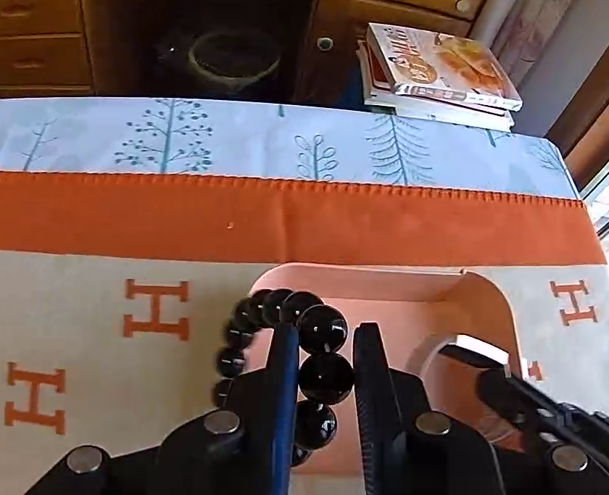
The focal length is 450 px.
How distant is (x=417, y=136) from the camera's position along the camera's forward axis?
0.420 meters

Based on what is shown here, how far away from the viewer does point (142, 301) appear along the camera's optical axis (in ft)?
0.962

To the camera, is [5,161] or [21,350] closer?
[21,350]

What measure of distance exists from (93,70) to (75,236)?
2.617ft

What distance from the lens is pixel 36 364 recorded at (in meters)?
0.256

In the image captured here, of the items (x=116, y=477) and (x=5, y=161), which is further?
(x=5, y=161)

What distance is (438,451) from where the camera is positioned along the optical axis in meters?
0.072

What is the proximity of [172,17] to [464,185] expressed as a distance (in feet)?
3.335

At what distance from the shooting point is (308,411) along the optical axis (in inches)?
4.69

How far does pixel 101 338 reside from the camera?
27.5cm

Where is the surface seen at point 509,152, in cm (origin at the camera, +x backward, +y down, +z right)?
(-43.6, -10.0, 22.0)

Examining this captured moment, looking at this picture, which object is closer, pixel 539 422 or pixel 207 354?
pixel 539 422

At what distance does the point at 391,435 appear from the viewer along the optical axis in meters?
0.077

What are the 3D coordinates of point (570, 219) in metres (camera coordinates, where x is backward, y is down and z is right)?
(-0.399, -0.026, 0.272)

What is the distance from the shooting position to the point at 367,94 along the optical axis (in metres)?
0.672

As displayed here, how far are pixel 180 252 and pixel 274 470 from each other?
261 millimetres

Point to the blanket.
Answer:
(67,349)

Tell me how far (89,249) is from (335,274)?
18.0cm

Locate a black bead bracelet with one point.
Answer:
[320,372]
